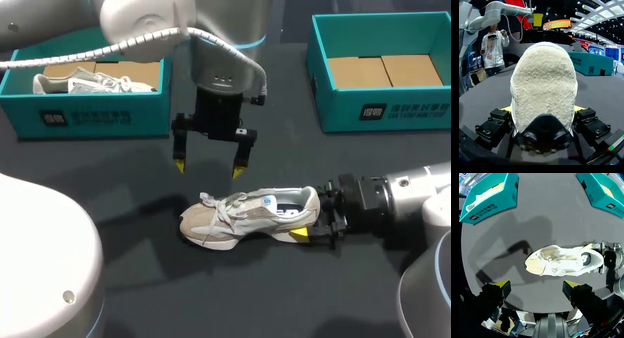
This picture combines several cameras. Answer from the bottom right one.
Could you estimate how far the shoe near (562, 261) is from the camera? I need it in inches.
8.3
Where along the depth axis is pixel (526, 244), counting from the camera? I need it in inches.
12.1
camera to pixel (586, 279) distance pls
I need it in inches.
12.1
